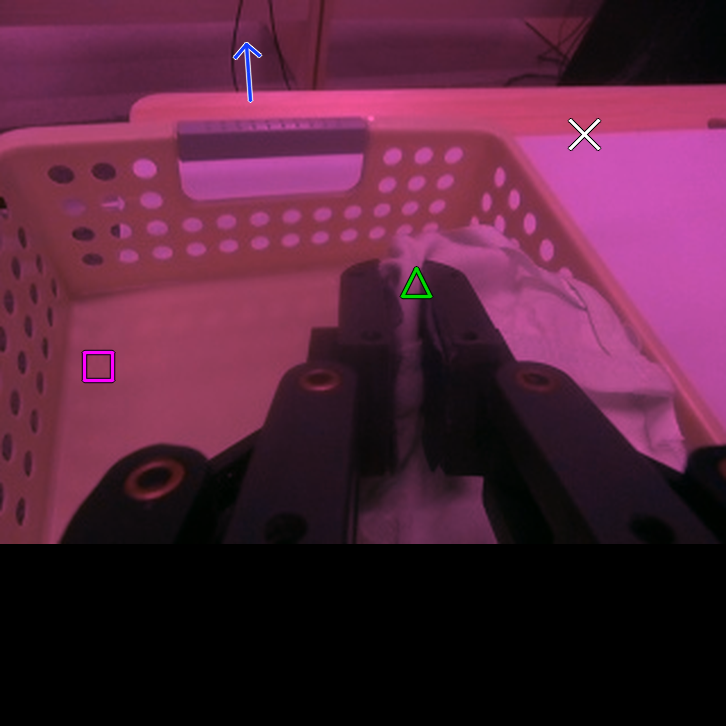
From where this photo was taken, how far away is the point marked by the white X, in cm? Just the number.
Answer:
39.9
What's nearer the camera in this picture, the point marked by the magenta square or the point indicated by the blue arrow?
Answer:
point marked by the magenta square
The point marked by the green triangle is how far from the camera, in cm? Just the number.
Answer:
9.8
